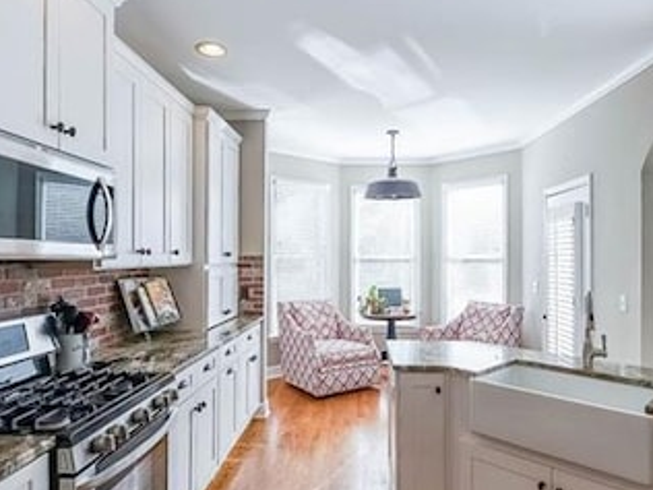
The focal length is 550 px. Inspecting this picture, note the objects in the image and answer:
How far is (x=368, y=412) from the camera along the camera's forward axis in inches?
196

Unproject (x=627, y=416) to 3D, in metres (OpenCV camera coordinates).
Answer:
(1.12, 0.64, 1.90)

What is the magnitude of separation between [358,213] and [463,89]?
3.06 meters

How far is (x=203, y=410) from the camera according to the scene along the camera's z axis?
123 inches

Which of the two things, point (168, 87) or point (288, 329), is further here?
point (288, 329)

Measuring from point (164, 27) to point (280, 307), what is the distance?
11.7 ft

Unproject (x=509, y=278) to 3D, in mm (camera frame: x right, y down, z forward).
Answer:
(2136, 397, 6164)

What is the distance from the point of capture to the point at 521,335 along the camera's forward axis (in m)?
5.77

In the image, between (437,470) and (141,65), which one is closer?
(437,470)

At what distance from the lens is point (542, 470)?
2.21 metres

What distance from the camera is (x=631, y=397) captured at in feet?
7.49

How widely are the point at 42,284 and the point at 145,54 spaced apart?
1.69m

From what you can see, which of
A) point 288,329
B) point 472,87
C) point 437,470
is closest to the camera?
point 437,470

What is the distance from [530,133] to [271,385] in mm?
3845

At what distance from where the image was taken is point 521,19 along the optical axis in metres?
2.88

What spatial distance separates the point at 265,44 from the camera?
338cm

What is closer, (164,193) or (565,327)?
(164,193)

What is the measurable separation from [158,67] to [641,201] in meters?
3.35

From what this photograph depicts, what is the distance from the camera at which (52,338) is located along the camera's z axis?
2605mm

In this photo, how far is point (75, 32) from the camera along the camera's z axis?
7.53ft

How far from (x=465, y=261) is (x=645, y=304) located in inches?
130

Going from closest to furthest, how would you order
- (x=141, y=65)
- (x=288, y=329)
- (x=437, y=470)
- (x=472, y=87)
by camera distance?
(x=437, y=470) → (x=141, y=65) → (x=472, y=87) → (x=288, y=329)

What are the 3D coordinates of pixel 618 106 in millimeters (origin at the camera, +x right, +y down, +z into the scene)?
(2059, -960, 3738)
